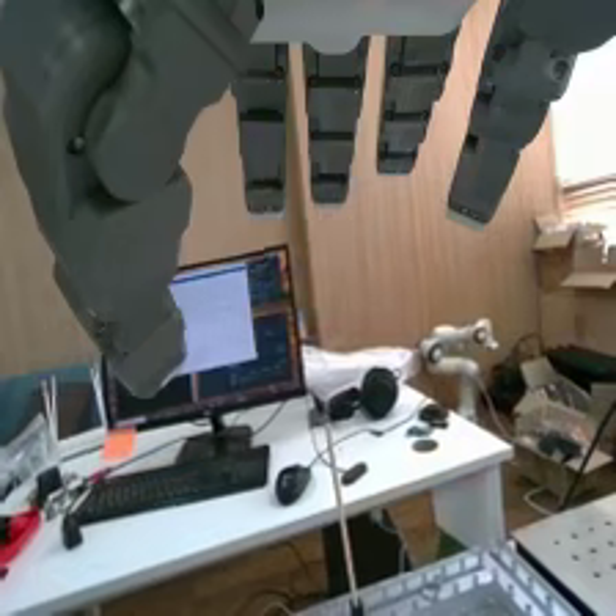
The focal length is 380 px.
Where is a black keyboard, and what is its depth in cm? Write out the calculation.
Pixel: (204, 479)
Opposite edges: (77, 506), (268, 466)
Size in the image = sqrt((268 - 77)**2 + (506 - 466)**2) = 195 px
Physical size ~ 44.7 cm
Depth = focal length * physical size / size in the image = 380 * 44.7 / 195 = 87.1 cm
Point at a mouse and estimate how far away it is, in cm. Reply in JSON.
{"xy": [292, 482], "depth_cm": 75.6}
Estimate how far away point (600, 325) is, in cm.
259.1
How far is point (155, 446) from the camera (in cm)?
112.9
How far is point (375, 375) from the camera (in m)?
1.06
